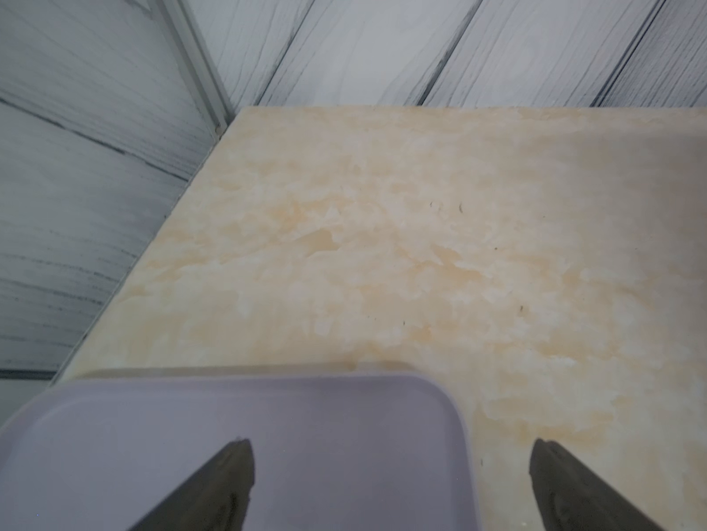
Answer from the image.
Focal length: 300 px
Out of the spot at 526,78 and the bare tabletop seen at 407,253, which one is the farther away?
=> The spot at 526,78.
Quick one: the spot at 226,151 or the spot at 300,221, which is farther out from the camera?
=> The spot at 226,151.
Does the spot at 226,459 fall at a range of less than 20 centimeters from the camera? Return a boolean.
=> True
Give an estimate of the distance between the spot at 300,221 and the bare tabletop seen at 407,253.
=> 10.3 centimeters.
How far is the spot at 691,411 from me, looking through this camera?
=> 15.2 centimeters.
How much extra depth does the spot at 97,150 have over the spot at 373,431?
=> 13.4 centimeters.
